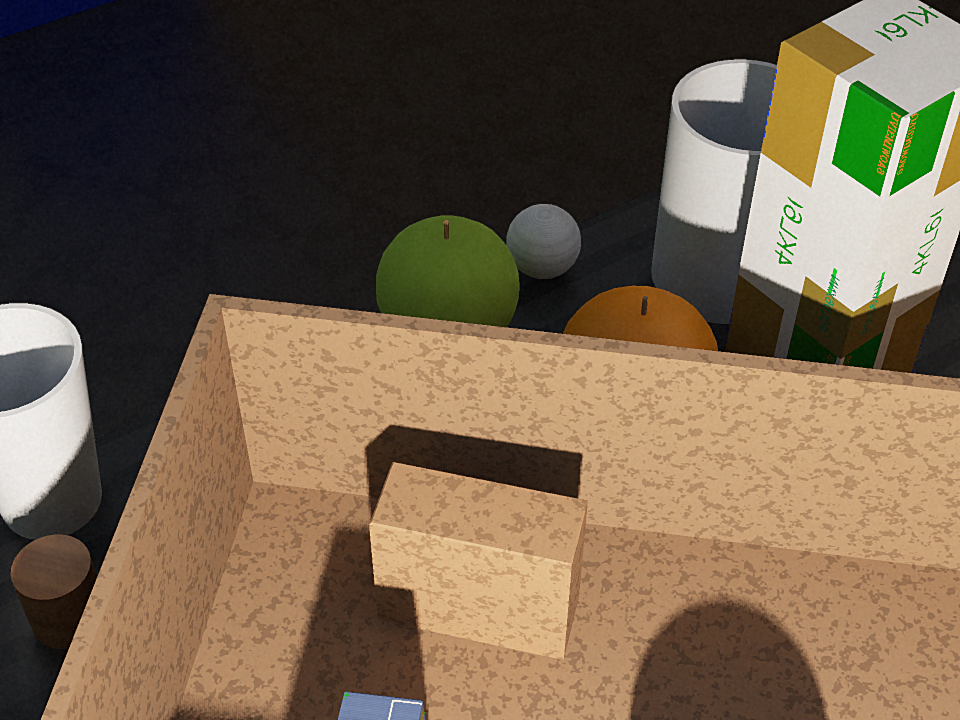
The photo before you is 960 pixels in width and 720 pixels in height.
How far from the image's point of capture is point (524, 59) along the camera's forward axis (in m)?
2.201

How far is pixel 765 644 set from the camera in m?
0.630

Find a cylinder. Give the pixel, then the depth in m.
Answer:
(54,586), 0.607 m

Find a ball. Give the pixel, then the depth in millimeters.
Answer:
[544,241], 757 millimeters

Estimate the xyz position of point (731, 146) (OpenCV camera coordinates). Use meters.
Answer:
(0.132, -0.112, 0.767)

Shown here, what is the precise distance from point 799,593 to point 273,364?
9.96 inches

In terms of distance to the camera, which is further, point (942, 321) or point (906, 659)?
point (942, 321)

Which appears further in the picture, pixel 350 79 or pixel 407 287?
pixel 350 79

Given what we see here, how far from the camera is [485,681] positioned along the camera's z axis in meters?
0.617

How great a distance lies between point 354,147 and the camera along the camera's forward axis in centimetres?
206.0

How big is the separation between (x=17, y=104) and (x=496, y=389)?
1.701 meters

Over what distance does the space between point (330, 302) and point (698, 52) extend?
747 mm

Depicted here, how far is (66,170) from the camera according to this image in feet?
6.643

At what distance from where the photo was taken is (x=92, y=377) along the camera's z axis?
1.765 m

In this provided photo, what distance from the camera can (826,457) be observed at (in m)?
0.613

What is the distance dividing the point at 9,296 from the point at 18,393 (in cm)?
125.9

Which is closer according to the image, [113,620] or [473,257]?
[113,620]

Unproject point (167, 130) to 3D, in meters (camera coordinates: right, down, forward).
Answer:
(-0.447, -0.328, 2.085)

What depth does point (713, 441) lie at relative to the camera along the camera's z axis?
24.29 inches
